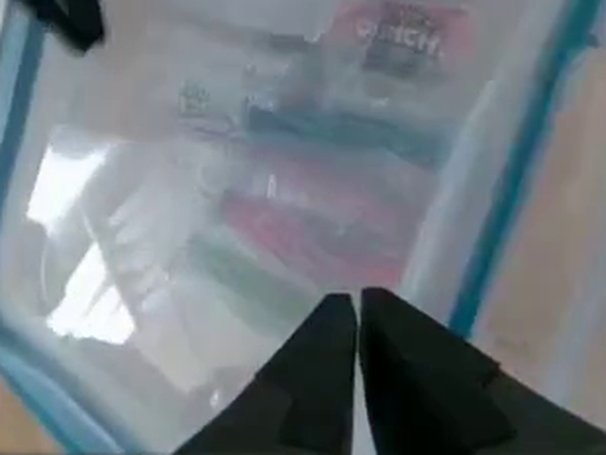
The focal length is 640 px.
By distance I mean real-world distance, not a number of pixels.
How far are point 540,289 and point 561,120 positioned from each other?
0.045m

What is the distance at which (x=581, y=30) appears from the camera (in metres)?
0.165

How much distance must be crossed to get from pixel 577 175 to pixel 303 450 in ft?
0.435

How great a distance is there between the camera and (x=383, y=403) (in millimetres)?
87

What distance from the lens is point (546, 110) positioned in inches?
6.70

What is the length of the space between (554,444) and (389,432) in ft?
0.095

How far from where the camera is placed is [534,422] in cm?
6.3

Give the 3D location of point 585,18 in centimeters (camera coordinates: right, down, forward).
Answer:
(7.4, -5.4, 16.4)

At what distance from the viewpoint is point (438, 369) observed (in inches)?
2.94

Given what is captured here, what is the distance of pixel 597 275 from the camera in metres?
0.162

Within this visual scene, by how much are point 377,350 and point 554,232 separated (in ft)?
0.324

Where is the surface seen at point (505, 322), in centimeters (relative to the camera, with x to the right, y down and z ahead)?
(5.6, 2.6, 17.6)

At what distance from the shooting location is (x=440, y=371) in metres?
0.074

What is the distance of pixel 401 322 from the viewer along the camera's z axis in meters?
0.089

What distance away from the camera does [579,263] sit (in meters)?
0.164

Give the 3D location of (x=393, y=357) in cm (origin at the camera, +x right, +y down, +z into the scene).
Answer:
(1.1, 1.6, 8.1)
